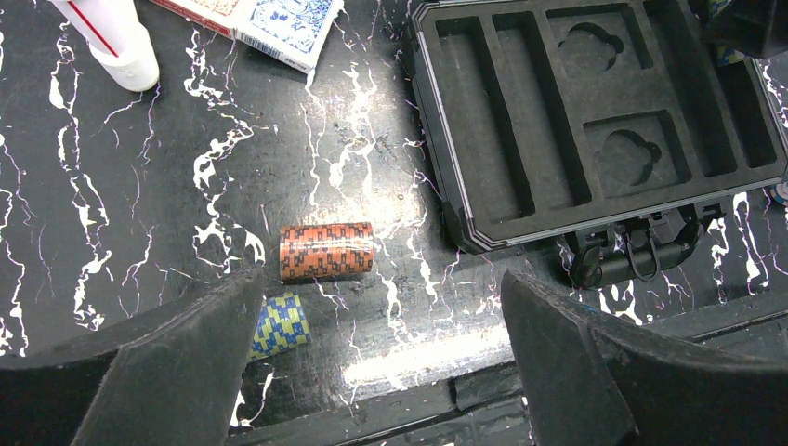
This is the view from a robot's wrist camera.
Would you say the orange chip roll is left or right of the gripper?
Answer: Horizontally, the orange chip roll is offset from the gripper to the left.
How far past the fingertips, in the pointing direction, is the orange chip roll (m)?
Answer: Measured along the approach axis, the fingertips are short of the orange chip roll by 0.090 m.
